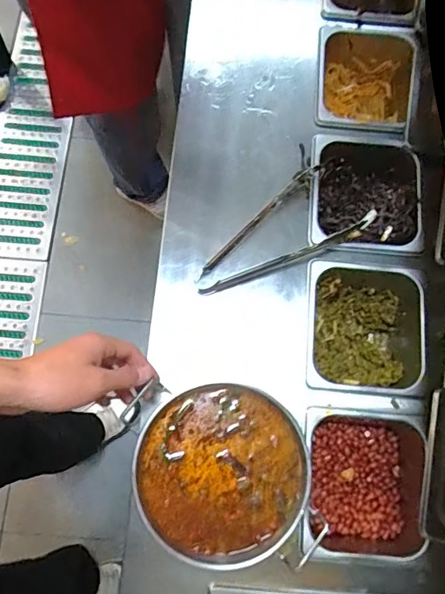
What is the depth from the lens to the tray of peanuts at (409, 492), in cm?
60.4
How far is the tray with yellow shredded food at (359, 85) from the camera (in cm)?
76.2
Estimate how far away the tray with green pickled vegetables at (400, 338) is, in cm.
65.6
